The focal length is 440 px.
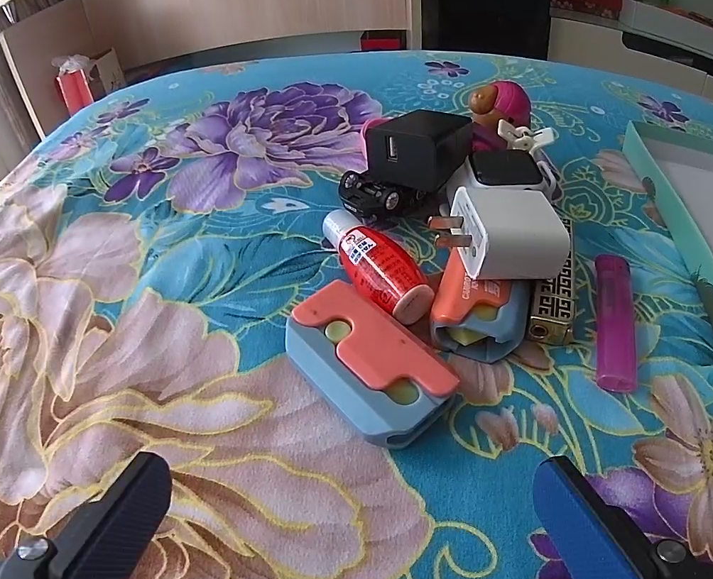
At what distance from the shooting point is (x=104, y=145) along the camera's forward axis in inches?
14.36

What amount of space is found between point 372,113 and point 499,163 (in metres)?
0.17

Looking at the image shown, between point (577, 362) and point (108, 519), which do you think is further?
point (577, 362)

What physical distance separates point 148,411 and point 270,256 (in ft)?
0.34

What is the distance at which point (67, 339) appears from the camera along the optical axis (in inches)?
7.90

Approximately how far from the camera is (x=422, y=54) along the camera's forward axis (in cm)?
43.8

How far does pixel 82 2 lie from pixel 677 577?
76.12 inches

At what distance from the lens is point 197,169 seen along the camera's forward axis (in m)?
0.30

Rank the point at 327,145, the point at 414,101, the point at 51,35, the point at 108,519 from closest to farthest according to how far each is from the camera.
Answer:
1. the point at 108,519
2. the point at 327,145
3. the point at 414,101
4. the point at 51,35

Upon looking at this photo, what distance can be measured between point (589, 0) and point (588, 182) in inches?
55.85

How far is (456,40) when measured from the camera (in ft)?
3.80

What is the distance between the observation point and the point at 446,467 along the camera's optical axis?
0.483ft

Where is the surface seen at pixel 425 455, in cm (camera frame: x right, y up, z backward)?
(2.6, -6.1, -15.1)

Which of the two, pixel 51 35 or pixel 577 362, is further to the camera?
pixel 51 35

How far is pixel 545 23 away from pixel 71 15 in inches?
63.44

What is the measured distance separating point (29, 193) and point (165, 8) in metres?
1.37

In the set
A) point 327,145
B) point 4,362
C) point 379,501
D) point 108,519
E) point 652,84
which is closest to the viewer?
point 108,519

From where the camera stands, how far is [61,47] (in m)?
1.10

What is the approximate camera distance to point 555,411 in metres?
0.16

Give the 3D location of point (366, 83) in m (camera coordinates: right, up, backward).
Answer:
(0.010, 0.203, -0.394)

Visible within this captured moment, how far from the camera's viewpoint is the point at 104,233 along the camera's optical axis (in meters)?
0.26

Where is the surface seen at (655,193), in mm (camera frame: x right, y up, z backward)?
(203, 70, -242)

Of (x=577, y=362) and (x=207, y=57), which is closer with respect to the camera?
(x=577, y=362)
